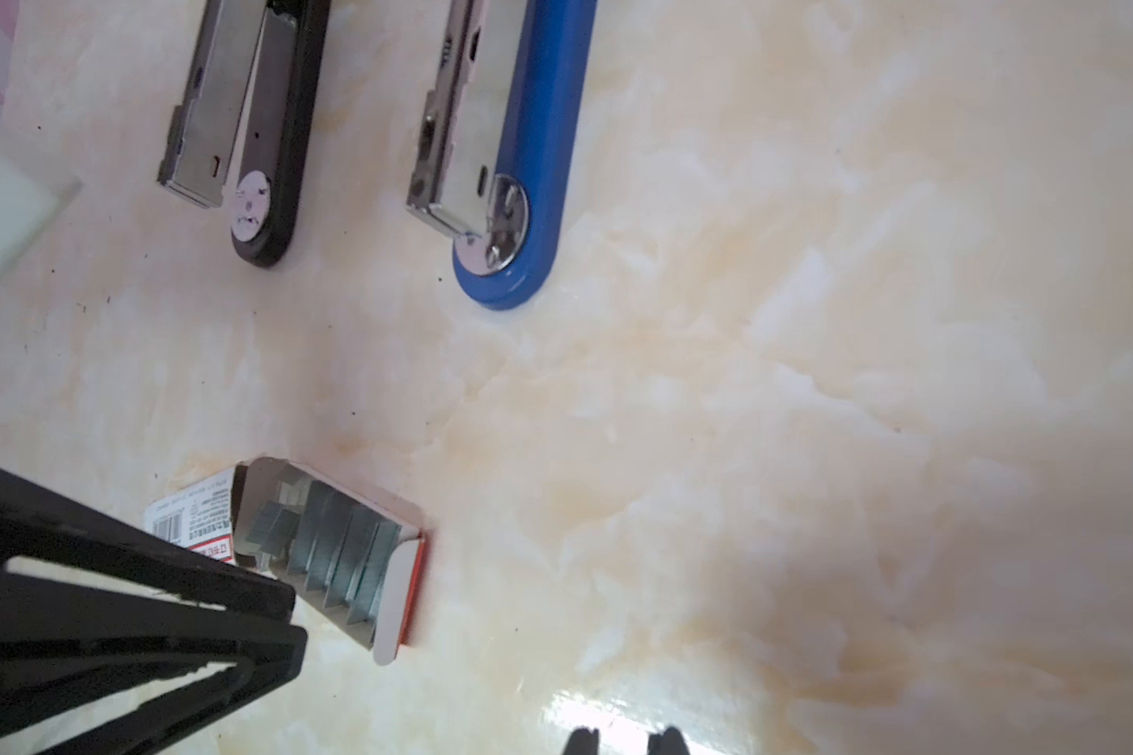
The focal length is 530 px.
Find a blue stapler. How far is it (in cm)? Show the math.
Location: (501, 103)
Edges: (421, 124), (571, 148)
Apparent size = sqrt((571 - 421)^2 + (148 - 124)^2) = 152 px
Actual size ≈ 4.2 cm
Depth = focal length * actual size / apparent size = 530 * 4.2 / 152 = 14.6 cm
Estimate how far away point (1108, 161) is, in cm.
10.1
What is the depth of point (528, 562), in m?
0.156
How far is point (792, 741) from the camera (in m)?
0.119
